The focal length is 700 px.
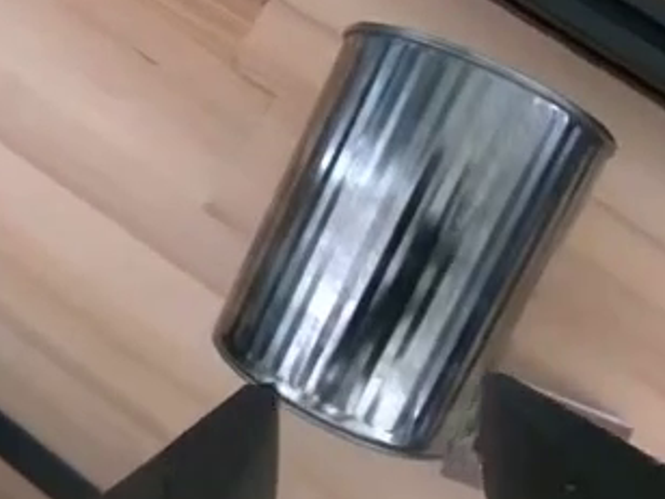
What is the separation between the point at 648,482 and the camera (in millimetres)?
70

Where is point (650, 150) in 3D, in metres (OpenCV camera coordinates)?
(0.099, -0.031, 0.220)

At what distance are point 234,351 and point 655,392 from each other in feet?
0.45

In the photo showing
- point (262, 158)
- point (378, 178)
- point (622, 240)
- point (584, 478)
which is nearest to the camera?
point (584, 478)

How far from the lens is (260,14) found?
0.793 feet

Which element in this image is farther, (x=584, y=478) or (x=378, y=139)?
(x=378, y=139)

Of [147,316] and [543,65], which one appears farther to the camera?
[147,316]

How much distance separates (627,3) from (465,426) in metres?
0.13

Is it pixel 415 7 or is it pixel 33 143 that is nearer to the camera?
pixel 415 7

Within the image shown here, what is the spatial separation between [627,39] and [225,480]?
0.19 m

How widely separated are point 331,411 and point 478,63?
0.278ft

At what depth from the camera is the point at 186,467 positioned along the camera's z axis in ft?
0.24

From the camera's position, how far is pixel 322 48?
0.781ft

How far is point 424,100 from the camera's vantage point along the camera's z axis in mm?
158

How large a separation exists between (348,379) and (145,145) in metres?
0.13

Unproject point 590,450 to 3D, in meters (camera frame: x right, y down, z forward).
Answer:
(0.029, 0.023, 0.078)

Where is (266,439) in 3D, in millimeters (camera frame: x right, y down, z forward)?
(-8, 23, 85)

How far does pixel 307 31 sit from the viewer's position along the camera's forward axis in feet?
0.78

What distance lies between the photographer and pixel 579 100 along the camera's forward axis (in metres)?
0.22

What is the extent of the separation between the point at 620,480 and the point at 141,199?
20.9 centimetres

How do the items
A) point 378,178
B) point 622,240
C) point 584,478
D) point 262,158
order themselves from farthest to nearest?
1. point 262,158
2. point 622,240
3. point 378,178
4. point 584,478

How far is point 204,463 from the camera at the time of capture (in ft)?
0.24

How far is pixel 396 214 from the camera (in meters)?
0.16
